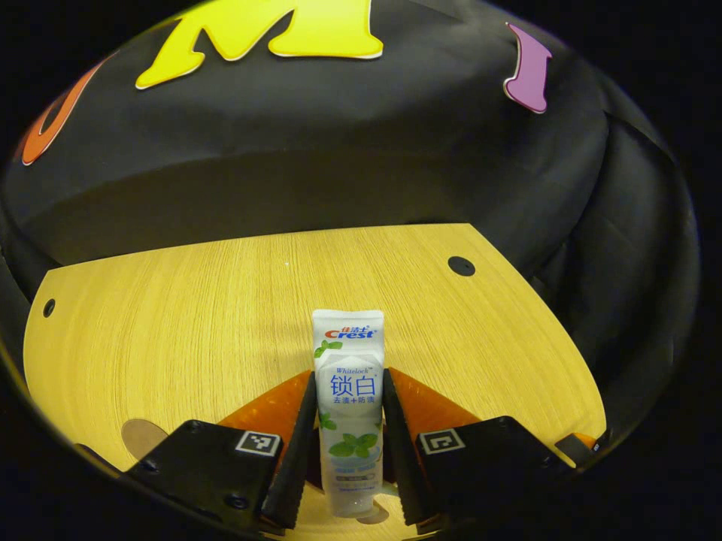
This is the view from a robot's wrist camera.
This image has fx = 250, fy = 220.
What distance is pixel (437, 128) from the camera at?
around 30.3 cm

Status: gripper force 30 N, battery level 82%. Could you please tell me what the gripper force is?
It is 30 N.

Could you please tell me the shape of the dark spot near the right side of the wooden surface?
It is roughly round, looking like an oval from this angle.

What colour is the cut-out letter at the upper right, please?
The letter at the upper right is purple.

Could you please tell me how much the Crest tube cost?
I'm sorry, but I can't tell its price from the photo.

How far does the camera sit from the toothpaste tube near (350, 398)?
around 11.4 cm

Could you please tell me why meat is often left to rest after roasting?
Resting helps the meat keep more of its juices when it is carved.

